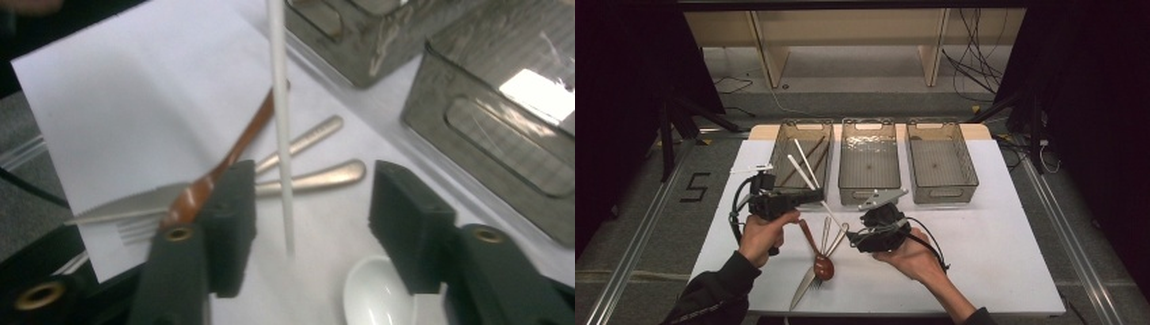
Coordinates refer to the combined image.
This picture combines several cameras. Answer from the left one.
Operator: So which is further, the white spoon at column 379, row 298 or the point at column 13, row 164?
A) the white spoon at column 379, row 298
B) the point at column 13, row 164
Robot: B
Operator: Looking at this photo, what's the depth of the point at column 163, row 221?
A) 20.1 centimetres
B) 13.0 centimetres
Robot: A
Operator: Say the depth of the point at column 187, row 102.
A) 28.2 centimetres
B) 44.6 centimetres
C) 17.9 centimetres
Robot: A
